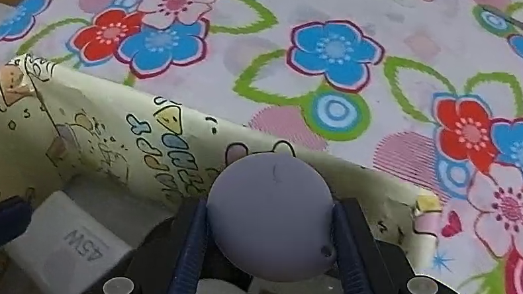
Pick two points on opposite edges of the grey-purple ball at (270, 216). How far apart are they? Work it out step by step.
Physical size ≈ 4.0 cm
Edge pixels: (269, 152), (271, 280)
Size in pixels = √((271 − 269)² + (280 − 152)²) = 128 px
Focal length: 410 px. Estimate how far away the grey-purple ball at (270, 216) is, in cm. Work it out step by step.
Distance = focal length × physical size / size in pixels = 410 × 4.0 / 128 = 12.8 cm
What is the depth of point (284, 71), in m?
0.305
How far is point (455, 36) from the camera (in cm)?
35.0
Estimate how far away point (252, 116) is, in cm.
27.7
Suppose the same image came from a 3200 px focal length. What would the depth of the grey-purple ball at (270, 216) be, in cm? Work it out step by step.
Distance = focal length × physical size / size in pixels = 3200 × 4.0 / 128 = 100.0 cm
